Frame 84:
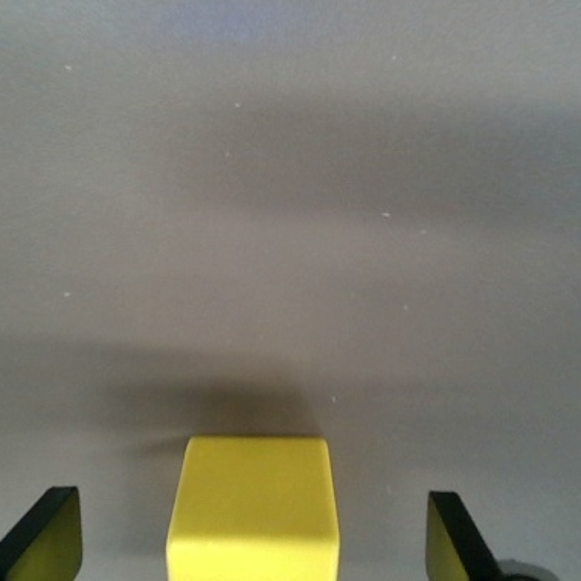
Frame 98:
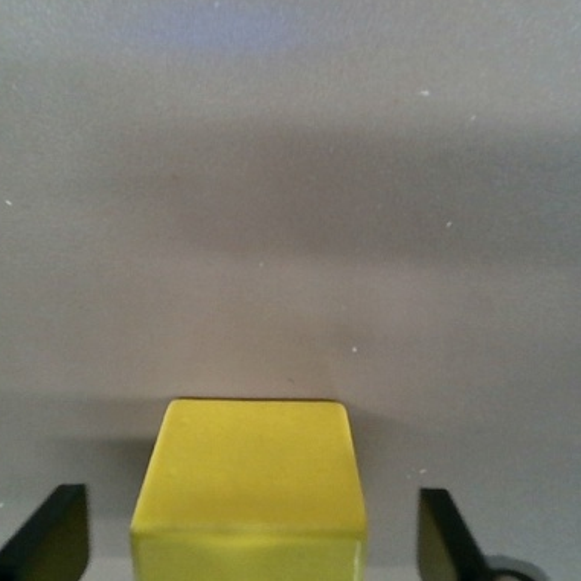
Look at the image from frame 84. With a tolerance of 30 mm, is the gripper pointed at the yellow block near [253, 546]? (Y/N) Y
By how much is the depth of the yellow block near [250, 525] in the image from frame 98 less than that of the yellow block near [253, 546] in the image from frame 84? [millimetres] 45
